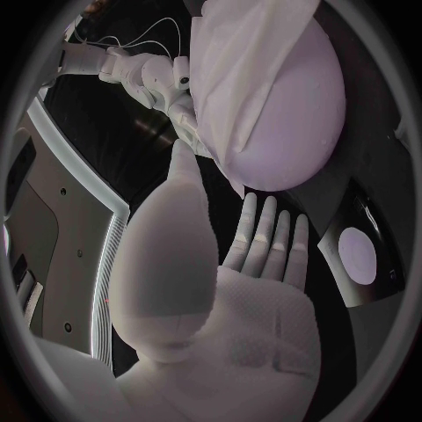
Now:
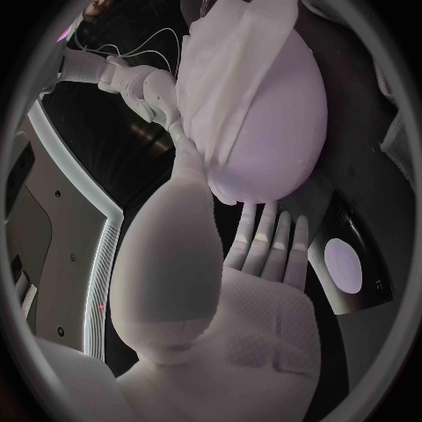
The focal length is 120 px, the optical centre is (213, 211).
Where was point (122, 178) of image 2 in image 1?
[127, 174]
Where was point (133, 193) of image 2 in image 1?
[138, 188]
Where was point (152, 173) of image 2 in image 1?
[157, 167]
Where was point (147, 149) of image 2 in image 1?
[151, 144]
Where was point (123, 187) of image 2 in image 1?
[129, 182]
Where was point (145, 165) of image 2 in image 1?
[150, 159]
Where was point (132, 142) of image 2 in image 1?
[136, 137]
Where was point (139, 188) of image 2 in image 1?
[144, 183]
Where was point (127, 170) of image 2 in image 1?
[132, 165]
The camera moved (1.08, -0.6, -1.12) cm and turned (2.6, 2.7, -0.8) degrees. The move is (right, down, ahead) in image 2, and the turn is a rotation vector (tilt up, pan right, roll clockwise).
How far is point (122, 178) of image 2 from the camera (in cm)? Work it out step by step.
In image 1: (127, 174)
Lens distortion: too large to triangulate
Estimated depth ~ 106.8 cm
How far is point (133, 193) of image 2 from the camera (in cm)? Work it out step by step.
In image 1: (138, 188)
Lens distortion: too large to triangulate
Estimated depth ~ 120.7 cm
